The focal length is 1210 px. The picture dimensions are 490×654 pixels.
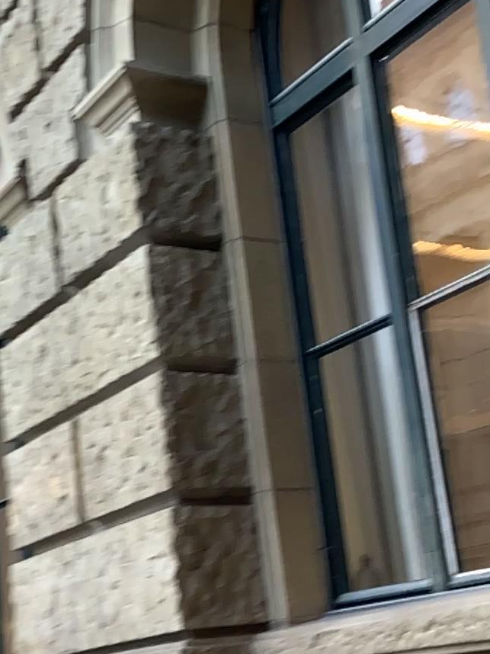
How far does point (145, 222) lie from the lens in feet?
15.4

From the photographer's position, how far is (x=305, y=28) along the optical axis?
507cm

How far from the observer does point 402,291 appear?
4.30 m

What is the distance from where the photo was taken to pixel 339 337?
15.3 feet

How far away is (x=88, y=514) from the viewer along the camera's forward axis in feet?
15.5

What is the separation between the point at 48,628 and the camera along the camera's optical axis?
4877 millimetres

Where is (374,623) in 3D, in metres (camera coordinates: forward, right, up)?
(3.74, 0.40, -0.92)

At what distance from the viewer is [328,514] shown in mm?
4603

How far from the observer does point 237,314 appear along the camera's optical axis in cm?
474

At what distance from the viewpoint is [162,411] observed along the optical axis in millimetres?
4451

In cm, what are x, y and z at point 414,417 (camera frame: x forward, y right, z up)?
(420, 59, -31)
